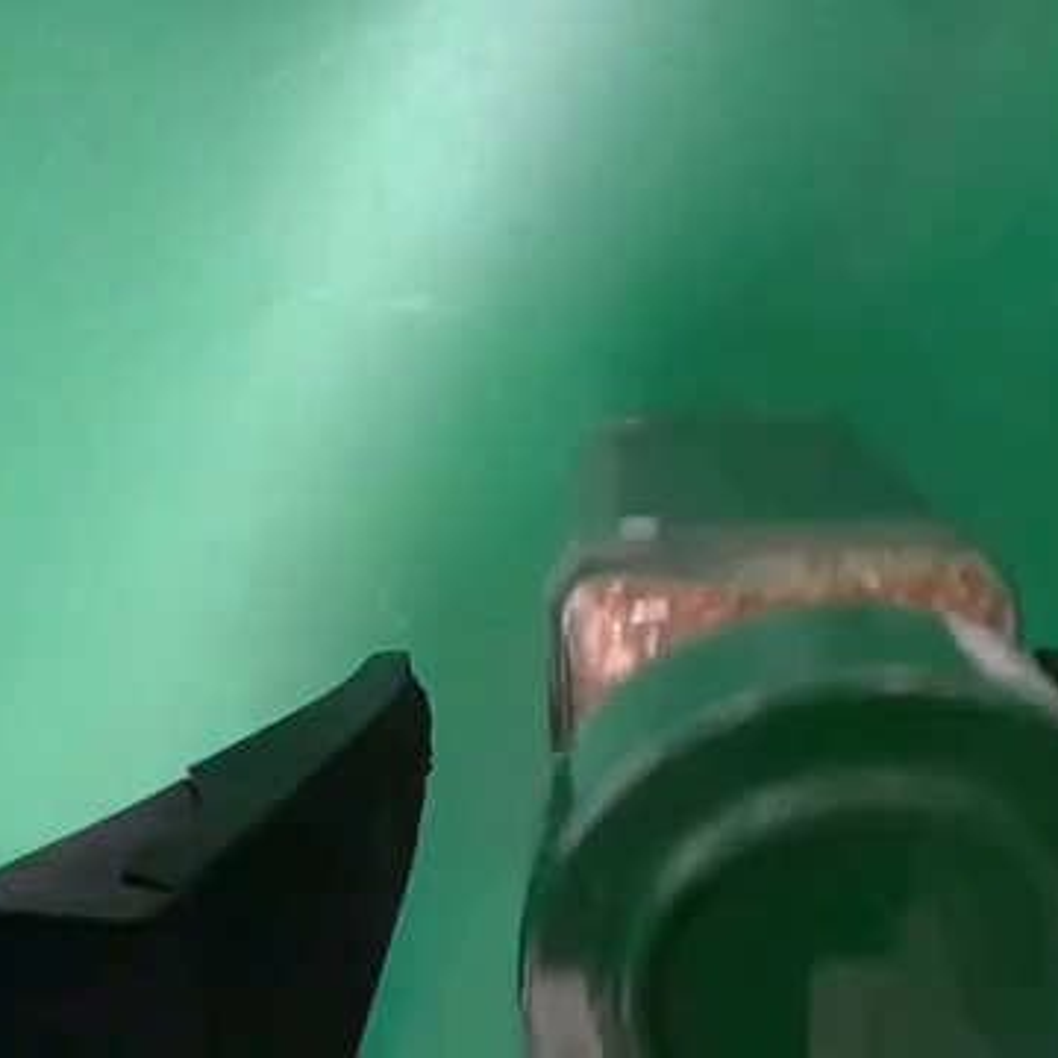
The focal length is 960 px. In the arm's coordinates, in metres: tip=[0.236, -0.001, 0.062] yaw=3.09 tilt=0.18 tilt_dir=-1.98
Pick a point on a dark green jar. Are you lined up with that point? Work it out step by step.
Dark green jar: at (850, 853)
Where the gripper would land: (722, 705)
Gap right in the image ≈ 0.002 m
Gap up in the image ≈ 0.006 m (measured in the arm's xy plane; from this camera angle, the point appears below the landing spot)
Image right, in the arm's axes = (cos(yaw), sin(yaw)) = (cos(3.09), sin(3.09)) = (-0.999, 0.052)
Image up, in the arm's axes = (-sin(yaw), cos(yaw)) = (-0.052, -0.999)
Move = gap right × image right + gap up × image up = 0.002 × (-0.999, 0.052) + 0.006 × (-0.052, -0.999) = (-0.002, -0.006) m
New position = tip + move = (0.236, -0.001) + (-0.002, -0.006) = (0.234, -0.007) m
Length of the move = √((-0.002)² + (-0.006)²) = 0.006 m
Lined up (within 0.02 m)? 0.006 < 0.02, so yes
